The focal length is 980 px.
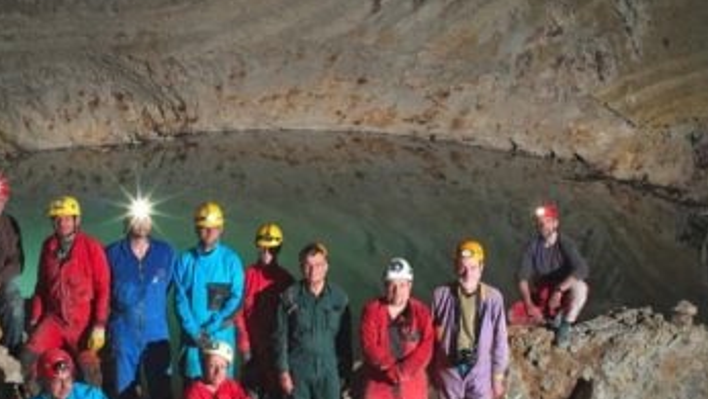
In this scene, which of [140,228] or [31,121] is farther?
[31,121]

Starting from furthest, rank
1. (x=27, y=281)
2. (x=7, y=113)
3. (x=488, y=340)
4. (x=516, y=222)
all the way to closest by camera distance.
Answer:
(x=7, y=113)
(x=516, y=222)
(x=27, y=281)
(x=488, y=340)

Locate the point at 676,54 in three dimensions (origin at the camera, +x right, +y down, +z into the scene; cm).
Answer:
(520, -236, 1626)

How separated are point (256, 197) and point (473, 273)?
9593 mm

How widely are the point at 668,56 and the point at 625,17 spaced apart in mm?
1023

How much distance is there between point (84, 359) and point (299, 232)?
7331 millimetres

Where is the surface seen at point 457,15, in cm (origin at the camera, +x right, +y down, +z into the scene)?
(198, -356, 1903)

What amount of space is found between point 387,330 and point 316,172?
1158 centimetres

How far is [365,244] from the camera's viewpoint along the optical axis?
12.8m

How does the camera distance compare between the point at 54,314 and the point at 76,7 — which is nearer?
the point at 54,314

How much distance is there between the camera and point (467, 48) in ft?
63.1

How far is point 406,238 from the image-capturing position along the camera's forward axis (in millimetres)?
13156

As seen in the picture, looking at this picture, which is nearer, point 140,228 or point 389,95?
point 140,228

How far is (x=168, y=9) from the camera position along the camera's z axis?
19.1m

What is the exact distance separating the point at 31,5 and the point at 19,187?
430cm

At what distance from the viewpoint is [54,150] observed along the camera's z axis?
60.9 ft

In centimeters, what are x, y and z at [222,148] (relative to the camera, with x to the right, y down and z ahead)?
(-259, -100, 1897)

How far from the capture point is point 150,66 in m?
19.3

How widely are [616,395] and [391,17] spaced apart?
1398cm

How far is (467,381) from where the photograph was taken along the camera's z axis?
5.94 m

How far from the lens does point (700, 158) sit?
16.1m

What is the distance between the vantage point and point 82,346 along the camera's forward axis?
616 centimetres

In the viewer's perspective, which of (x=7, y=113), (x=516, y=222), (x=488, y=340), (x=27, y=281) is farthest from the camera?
(x=7, y=113)
